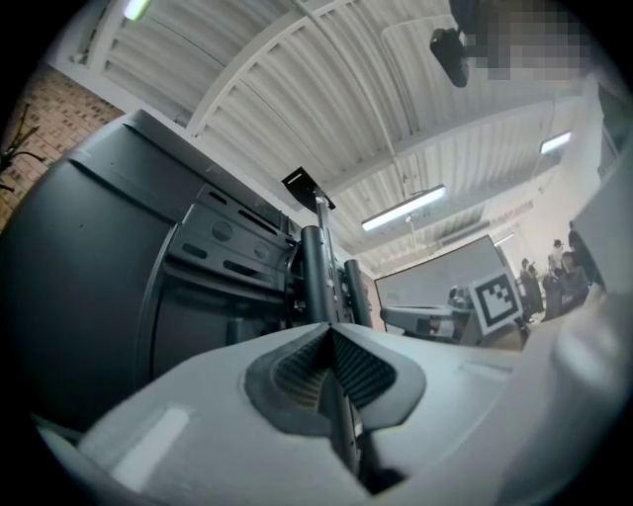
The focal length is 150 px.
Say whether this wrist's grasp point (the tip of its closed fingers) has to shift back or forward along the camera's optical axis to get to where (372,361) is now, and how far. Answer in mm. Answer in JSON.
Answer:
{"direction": "back", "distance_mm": 46}

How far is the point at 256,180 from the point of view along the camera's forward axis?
148.8 cm

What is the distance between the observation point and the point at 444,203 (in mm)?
2109

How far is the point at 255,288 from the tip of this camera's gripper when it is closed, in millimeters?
127

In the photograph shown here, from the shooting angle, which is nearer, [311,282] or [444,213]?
[311,282]

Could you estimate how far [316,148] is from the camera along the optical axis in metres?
1.305

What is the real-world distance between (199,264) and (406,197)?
7.656 ft

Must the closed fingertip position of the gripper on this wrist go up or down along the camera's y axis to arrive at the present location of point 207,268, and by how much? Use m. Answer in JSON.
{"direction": "up", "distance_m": 0.036}

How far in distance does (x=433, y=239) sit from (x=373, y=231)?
6.085 feet

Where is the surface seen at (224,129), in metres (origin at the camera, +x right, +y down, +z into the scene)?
(-0.868, -1.105, 0.968)

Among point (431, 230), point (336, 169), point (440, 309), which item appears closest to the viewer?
point (440, 309)

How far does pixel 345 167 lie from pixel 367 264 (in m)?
2.793

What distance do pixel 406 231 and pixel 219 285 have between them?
9.997 ft

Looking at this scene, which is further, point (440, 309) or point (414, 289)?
point (414, 289)

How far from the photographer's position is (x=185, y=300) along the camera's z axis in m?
0.157

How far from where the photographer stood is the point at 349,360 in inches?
3.17

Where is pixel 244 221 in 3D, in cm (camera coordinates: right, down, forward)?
(-11.4, -4.6, 20.7)

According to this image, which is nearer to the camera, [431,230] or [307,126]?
[307,126]

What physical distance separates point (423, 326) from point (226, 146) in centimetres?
178.7

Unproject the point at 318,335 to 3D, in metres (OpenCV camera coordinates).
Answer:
(-0.001, 0.056, 0.093)

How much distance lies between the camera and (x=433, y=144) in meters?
1.122

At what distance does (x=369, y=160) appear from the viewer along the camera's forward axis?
140.6 cm

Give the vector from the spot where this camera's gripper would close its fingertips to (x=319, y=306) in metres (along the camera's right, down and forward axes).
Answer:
(-0.009, 0.032, 0.115)

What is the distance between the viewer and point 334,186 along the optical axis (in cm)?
157.7

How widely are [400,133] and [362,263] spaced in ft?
9.510

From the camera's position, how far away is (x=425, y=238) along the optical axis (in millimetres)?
3069

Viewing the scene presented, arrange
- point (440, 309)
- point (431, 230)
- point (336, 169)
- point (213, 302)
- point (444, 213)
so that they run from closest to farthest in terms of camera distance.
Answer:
1. point (440, 309)
2. point (213, 302)
3. point (336, 169)
4. point (444, 213)
5. point (431, 230)
